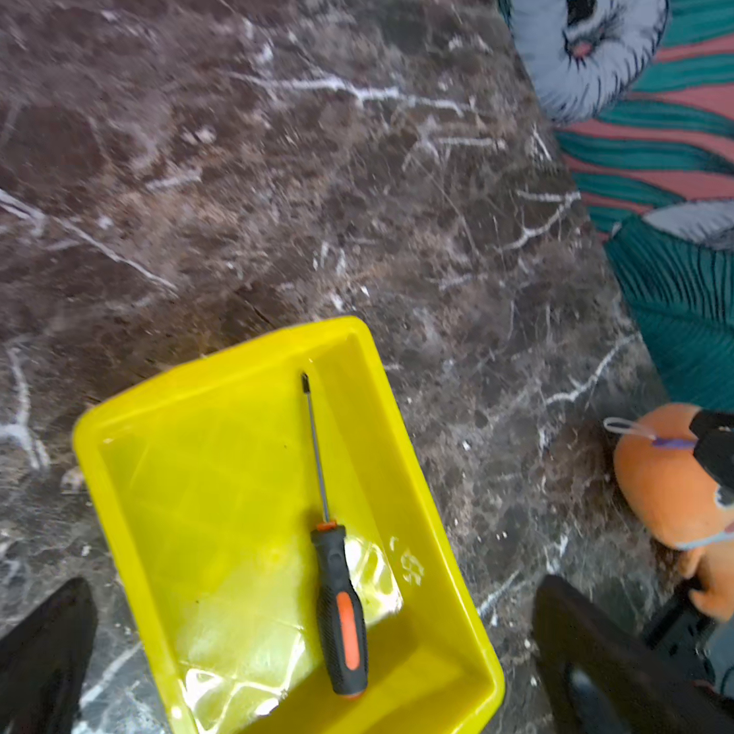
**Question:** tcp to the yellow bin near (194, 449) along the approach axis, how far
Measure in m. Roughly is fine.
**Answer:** 0.18 metres or so.

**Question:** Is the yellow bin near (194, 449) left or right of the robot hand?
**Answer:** Easy: left.

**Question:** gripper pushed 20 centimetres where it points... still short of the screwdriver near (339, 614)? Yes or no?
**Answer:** no

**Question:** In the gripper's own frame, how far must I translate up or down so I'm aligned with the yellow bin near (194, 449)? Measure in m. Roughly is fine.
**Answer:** It's 0.10 metres down.

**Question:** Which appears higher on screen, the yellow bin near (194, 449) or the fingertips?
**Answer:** The yellow bin near (194, 449) is higher in the picture.

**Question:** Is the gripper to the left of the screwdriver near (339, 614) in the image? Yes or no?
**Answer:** yes

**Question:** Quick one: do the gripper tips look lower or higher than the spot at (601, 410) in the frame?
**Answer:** The gripper tips are lower in the frame.

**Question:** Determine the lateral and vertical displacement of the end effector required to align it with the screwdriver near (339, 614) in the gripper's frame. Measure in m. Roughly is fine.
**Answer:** You'd move 0.02 metres right and 0.18 metres down.

